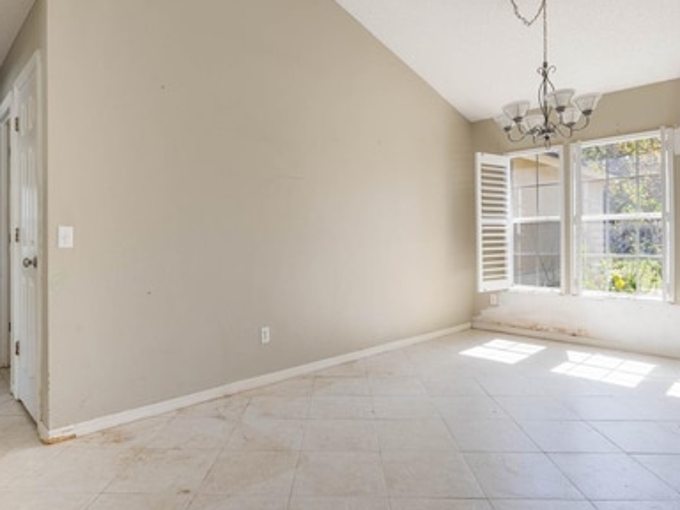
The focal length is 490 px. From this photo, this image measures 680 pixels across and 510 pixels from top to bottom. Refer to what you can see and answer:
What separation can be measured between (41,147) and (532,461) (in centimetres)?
309

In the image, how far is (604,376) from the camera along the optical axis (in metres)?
4.10

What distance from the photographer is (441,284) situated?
5438 millimetres

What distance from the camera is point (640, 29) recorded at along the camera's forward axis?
3.89 meters

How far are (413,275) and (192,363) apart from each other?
257 centimetres

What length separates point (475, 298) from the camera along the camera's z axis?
589cm

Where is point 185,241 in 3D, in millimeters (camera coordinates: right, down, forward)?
(-1028, -93, 3136)

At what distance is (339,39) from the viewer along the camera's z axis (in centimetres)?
417

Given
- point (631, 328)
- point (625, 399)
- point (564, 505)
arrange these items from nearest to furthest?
point (564, 505) → point (625, 399) → point (631, 328)

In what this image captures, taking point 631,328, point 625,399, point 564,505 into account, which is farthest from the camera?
point 631,328

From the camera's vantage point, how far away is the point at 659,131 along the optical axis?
461 cm

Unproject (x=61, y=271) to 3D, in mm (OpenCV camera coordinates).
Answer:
(-1539, 89, 2575)

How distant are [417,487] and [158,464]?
1.24 metres

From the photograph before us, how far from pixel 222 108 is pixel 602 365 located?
379 centimetres

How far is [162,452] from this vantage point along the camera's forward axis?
8.26 feet

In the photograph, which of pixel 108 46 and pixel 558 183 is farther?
pixel 558 183

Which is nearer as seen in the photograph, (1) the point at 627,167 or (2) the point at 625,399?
(2) the point at 625,399

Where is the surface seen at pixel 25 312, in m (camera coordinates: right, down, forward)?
(-2.06, 0.37, 3.05)

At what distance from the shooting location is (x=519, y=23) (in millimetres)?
4022

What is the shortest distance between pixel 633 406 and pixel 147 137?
357cm

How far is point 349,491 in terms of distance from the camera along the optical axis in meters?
2.20

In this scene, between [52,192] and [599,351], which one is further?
[599,351]

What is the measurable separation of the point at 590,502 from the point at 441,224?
3459 mm
